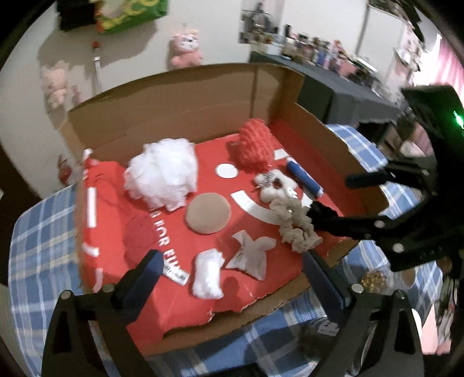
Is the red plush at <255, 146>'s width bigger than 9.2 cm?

no

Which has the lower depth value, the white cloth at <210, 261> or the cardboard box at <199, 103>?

white cloth

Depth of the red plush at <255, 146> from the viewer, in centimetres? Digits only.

24

